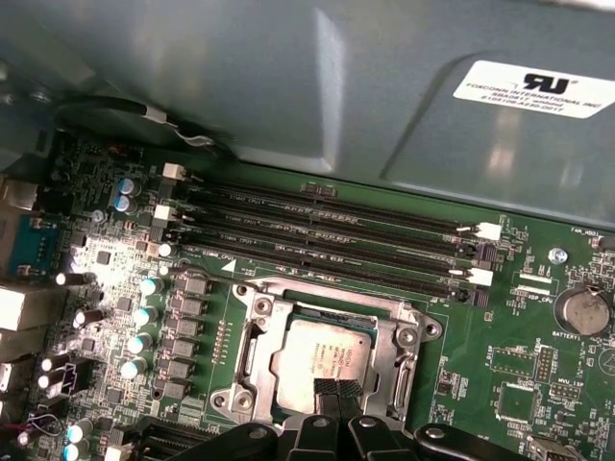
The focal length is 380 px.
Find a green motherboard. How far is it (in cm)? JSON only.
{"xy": [501, 383], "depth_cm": 17.8}
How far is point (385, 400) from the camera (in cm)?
17.5
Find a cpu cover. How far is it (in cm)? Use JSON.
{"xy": [253, 335], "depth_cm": 18.4}
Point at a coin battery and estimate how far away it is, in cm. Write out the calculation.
Pixel: (584, 309)
Opposite edges: (582, 283), (582, 335)
Size in pixels = 335 - 283 = 52 px
Real size: about 2.4 cm
Distance = focal length * real size / size in pixels = 380 * 2.4 / 52 = 17.5 cm
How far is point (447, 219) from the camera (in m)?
0.183
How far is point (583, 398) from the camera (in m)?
0.176
